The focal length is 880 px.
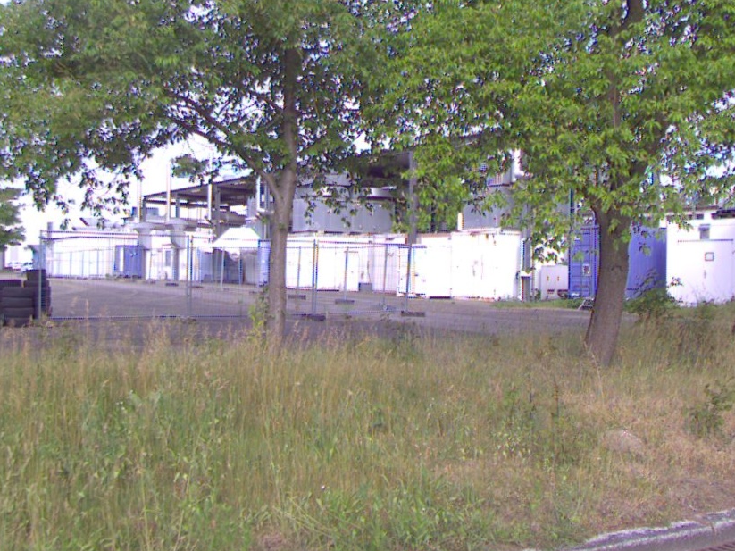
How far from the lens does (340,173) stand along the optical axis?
11046mm

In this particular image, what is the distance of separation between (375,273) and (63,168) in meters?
36.7

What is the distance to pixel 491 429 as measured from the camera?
5.92 metres

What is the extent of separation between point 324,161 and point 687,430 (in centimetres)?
536

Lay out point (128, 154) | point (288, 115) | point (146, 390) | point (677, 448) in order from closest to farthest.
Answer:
point (146, 390) < point (677, 448) < point (288, 115) < point (128, 154)

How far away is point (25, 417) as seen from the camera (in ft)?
17.3

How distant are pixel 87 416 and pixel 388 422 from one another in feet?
6.98

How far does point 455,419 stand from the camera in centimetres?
658

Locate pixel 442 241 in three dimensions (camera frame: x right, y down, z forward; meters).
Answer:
(3.24, -1.43, 38.75)

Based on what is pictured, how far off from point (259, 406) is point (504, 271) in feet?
103

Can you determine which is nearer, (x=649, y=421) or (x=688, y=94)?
(x=649, y=421)

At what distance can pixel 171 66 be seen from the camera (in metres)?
8.39

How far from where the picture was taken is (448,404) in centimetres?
723

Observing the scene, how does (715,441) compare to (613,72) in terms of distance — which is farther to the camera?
(613,72)

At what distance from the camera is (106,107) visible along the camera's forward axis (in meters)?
8.29

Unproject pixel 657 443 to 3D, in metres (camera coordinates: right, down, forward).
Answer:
(2.09, 1.17, 6.53)

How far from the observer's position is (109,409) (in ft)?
18.9

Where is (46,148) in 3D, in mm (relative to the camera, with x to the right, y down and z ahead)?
(-3665, -1391, 9820)

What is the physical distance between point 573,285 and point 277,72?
24.7m

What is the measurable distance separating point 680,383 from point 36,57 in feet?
24.0

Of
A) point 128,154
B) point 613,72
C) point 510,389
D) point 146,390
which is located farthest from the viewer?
point 128,154

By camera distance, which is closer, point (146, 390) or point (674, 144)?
point (146, 390)

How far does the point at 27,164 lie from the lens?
9687 mm
